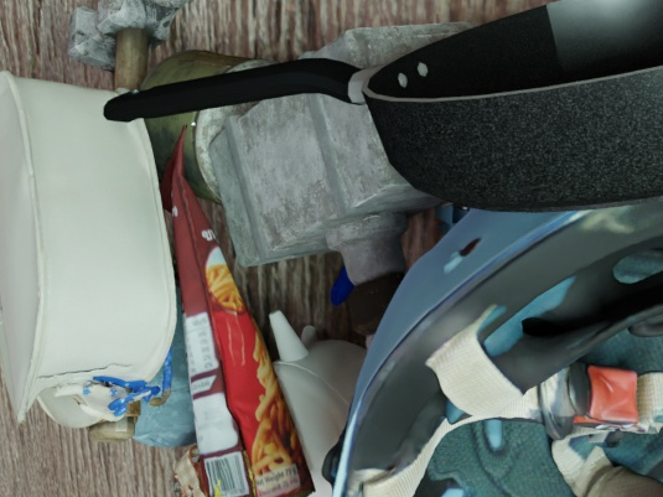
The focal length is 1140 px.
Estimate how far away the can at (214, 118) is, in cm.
69.2
